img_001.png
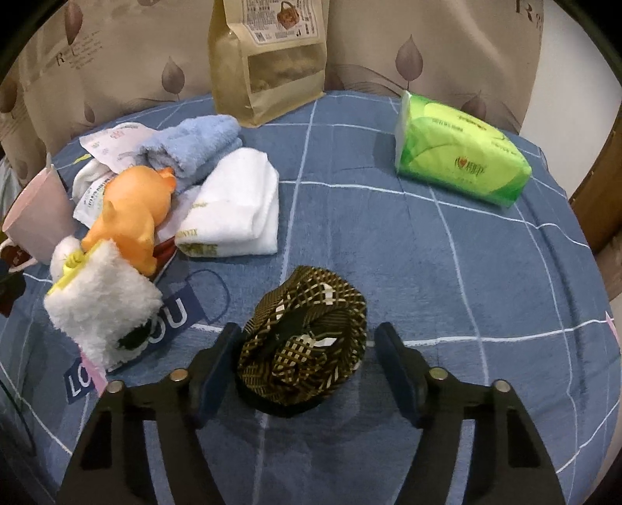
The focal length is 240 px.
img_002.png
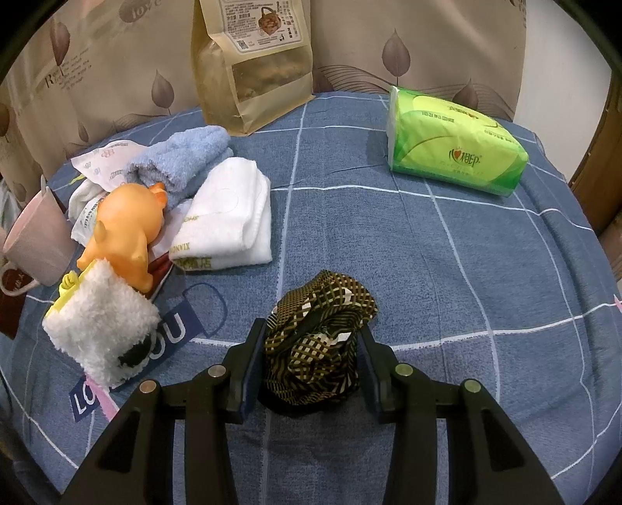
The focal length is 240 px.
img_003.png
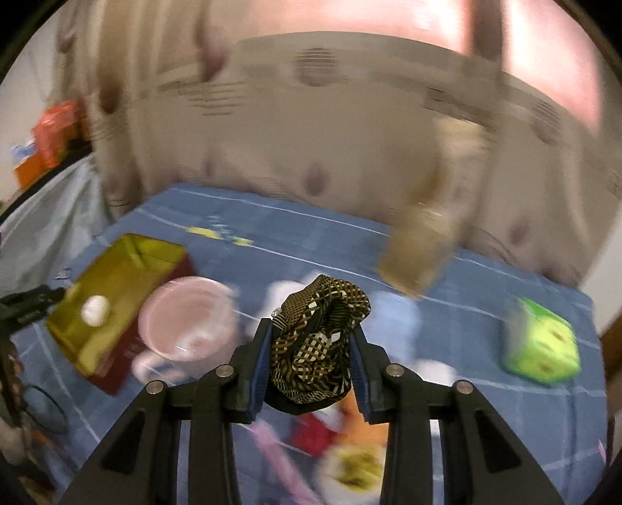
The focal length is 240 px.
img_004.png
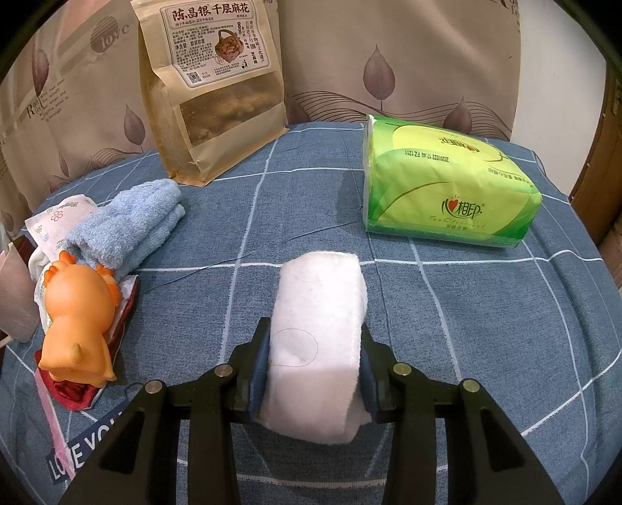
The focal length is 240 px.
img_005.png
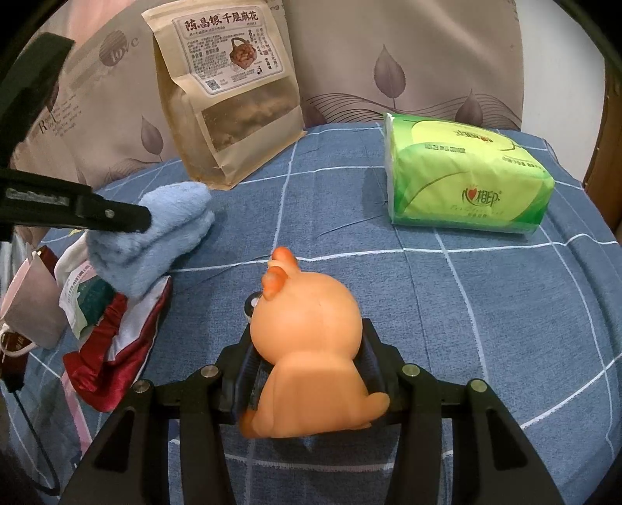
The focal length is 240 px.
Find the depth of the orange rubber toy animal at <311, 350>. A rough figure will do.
about 8 centimetres
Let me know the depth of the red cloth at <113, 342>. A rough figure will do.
about 11 centimetres
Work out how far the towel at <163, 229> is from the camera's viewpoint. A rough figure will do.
about 15 centimetres
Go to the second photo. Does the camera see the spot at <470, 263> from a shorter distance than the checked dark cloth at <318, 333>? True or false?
false
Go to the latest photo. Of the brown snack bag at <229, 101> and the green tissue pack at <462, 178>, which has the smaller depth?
the green tissue pack
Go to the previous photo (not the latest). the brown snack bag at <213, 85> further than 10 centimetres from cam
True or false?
true
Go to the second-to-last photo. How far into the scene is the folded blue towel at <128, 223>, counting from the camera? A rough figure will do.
about 13 centimetres
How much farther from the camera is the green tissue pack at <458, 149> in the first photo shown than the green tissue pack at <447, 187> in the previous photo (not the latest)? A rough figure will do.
3 centimetres
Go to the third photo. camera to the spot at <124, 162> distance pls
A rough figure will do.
about 54 centimetres
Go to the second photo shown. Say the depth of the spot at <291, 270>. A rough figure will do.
about 15 centimetres
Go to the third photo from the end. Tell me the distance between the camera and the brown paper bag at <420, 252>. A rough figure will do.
about 28 centimetres
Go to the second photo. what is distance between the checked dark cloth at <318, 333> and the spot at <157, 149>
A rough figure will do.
about 18 centimetres
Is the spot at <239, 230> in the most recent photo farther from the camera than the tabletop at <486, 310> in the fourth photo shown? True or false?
true
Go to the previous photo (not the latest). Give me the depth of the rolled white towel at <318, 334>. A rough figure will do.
about 9 centimetres
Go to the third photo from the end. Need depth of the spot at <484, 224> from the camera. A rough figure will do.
about 38 centimetres
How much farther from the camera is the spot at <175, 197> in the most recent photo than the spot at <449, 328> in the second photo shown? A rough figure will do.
5 centimetres
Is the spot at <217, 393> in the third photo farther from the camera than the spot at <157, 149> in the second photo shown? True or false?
false
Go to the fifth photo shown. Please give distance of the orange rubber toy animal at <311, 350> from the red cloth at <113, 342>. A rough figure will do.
about 13 centimetres
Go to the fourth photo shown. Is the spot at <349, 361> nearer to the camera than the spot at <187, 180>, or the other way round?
the spot at <349, 361>
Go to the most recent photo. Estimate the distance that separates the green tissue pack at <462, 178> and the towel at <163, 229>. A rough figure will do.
about 21 centimetres
